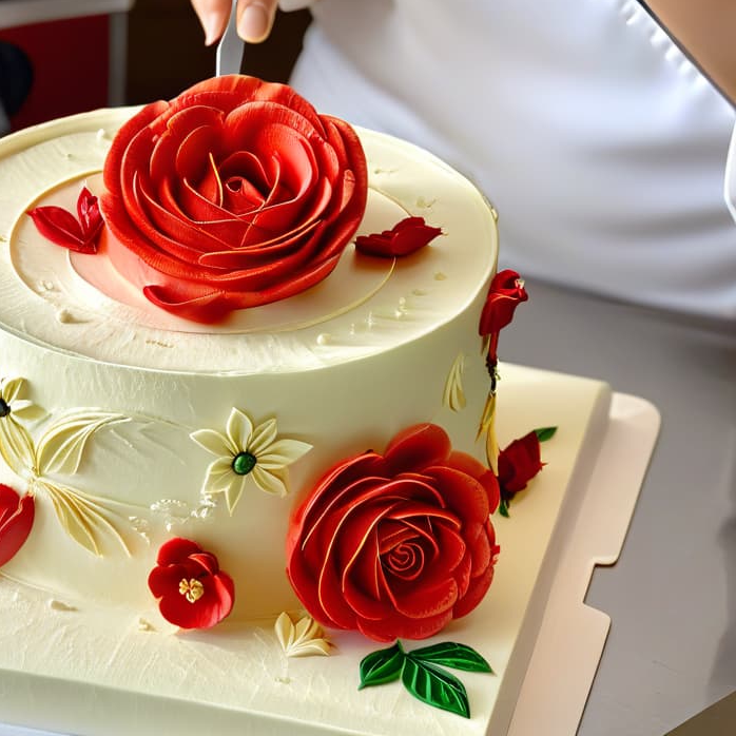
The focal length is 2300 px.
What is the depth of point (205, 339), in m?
0.82
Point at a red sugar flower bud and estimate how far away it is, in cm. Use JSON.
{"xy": [3, 527], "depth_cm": 83.7}
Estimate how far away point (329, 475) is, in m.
0.82
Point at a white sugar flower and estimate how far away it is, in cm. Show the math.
Location: (247, 457)
Edge pixels: (211, 462), (311, 448)
Size in the image = sqrt((311 - 211)**2 + (462 - 448)**2) = 101 px
Physical size ~ 3.5 cm
Depth = focal length * physical size / size in the image = 2300 * 3.5 / 101 = 79.7 cm
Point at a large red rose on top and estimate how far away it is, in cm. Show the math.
Location: (231, 196)
Edge pixels: (103, 239), (363, 157)
Size in the image = sqrt((363 - 103)**2 + (239 - 157)**2) = 273 px
Physical size ~ 9.7 cm
Depth = focal length * physical size / size in the image = 2300 * 9.7 / 273 = 81.7 cm
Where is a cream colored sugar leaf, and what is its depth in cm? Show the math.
Location: (84, 517)
Edge pixels: (39, 479), (131, 555)
Size in the image = sqrt((131 - 39)**2 + (555 - 479)**2) = 119 px
Physical size ~ 4.3 cm
Depth = focal length * physical size / size in the image = 2300 * 4.3 / 119 = 83.1 cm
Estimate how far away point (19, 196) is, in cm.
88.6
